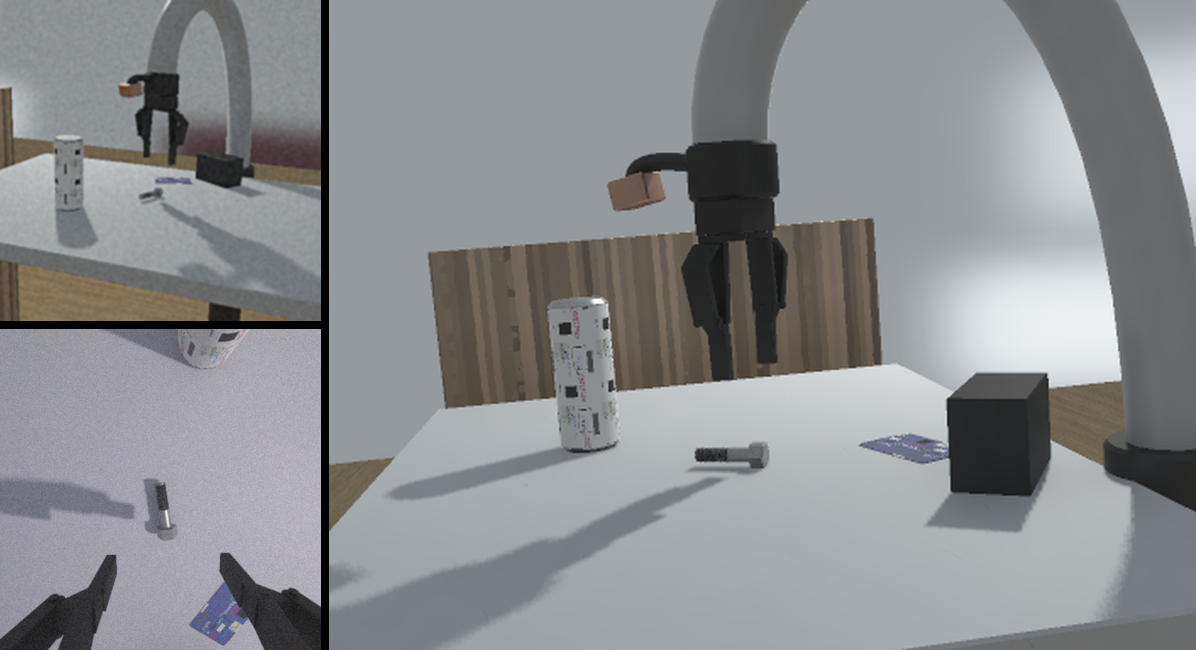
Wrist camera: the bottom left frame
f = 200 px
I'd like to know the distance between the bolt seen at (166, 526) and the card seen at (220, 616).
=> approx 13.8 cm
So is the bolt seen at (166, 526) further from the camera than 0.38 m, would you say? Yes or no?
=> no
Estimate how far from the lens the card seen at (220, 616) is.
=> Its depth is about 24.1 cm.
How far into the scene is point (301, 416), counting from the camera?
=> 20.1 cm, roughly.
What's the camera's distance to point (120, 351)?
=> 18.7 cm from the camera.
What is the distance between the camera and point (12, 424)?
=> Point (12, 424) sits about 19.7 cm away.
